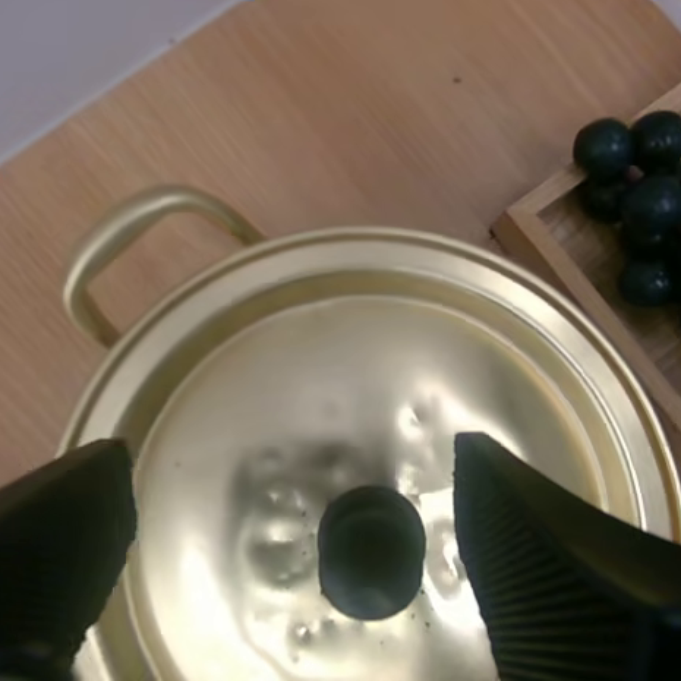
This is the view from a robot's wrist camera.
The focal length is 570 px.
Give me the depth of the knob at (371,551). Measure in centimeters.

Its depth is about 12.4 cm.

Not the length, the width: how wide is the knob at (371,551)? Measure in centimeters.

2.4 cm or so.

